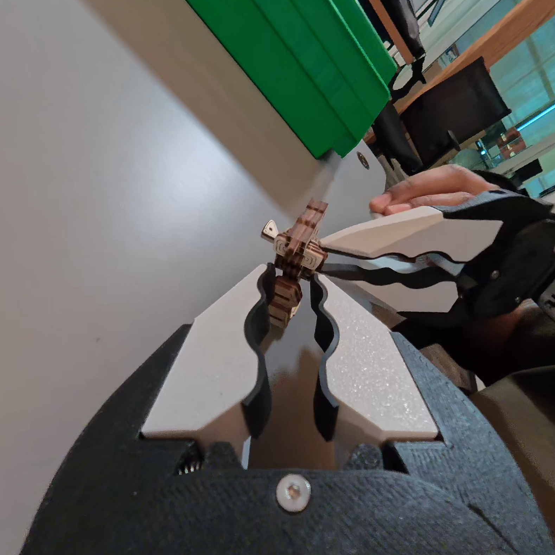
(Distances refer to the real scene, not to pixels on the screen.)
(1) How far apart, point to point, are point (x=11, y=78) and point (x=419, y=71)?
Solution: 174.3 cm.
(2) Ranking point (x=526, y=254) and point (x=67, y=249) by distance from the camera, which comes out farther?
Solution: Point (x=526, y=254).
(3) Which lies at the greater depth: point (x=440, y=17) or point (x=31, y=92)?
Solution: Point (x=440, y=17).
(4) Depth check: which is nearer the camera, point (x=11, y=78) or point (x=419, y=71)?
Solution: Point (x=11, y=78).
